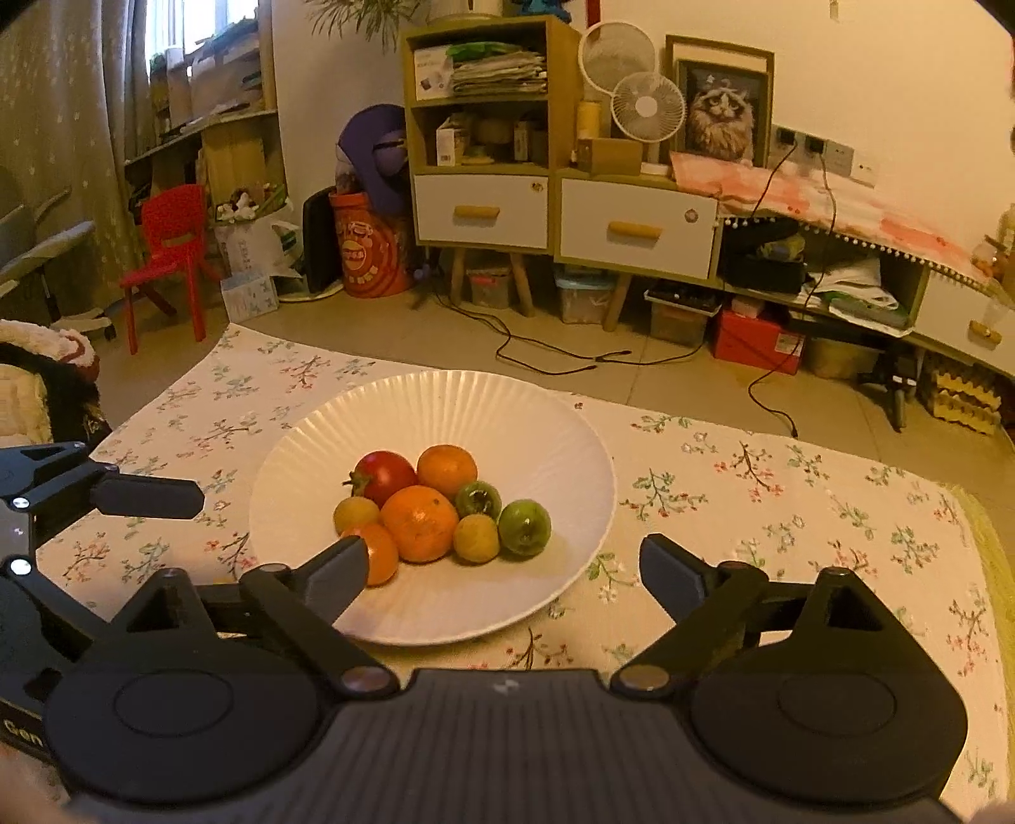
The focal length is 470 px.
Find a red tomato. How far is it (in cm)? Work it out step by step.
Position in the image: (384, 476)
Edges: (352, 492), (406, 460)
Apparent size = √((406 − 352)² + (492 − 460)²) = 63 px
Physical size ≈ 3.7 cm
Distance = focal length × physical size ÷ apparent size = 470 × 3.7 ÷ 63 = 27.6 cm
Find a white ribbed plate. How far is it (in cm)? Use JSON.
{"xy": [521, 406], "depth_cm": 32.3}
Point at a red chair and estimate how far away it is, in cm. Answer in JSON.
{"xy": [169, 254], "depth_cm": 126.3}
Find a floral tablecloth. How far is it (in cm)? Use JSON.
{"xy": [793, 508], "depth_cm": 27.4}
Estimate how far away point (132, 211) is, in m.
1.546
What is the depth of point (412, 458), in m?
0.317
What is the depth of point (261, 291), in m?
1.354
